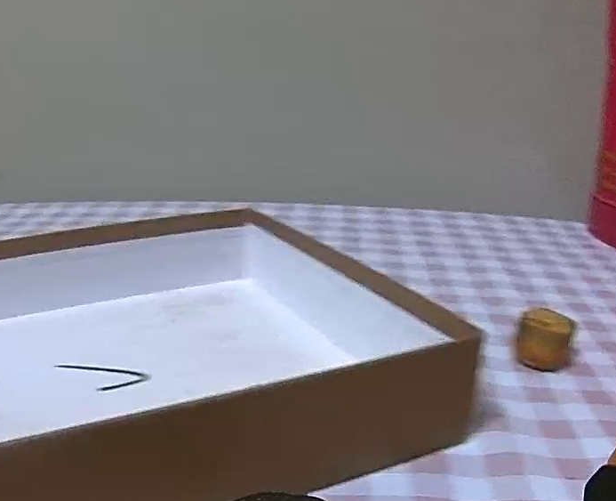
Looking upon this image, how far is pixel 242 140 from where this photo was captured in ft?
2.141

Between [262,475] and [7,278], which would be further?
[7,278]

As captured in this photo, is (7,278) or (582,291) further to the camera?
(582,291)

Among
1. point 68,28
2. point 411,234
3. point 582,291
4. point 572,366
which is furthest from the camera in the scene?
point 68,28

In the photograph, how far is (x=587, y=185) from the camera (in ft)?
2.086

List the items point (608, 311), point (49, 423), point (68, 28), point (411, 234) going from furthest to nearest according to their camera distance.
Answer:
point (68, 28)
point (411, 234)
point (608, 311)
point (49, 423)

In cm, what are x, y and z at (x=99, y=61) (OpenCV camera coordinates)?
(-20.8, -19.9, 64.1)

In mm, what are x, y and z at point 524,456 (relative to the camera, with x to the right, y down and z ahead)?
(85, 77, 239)

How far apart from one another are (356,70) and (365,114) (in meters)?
0.044

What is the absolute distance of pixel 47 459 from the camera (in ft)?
0.534

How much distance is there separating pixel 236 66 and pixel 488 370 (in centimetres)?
43.1

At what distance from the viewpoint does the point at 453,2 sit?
60.3 cm

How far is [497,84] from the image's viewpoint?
0.620 meters

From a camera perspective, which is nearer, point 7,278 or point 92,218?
point 7,278

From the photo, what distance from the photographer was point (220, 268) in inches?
15.89

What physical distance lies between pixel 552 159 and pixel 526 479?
18.69 inches

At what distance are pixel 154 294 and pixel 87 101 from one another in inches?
13.88

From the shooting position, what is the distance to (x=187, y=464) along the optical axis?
7.30 inches

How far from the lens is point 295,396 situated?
198mm

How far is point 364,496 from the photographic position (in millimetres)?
213

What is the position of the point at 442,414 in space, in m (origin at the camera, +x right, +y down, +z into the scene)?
(0.050, 0.059, 0.236)

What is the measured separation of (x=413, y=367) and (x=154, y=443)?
9.2cm

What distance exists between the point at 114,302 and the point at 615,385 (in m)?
0.276
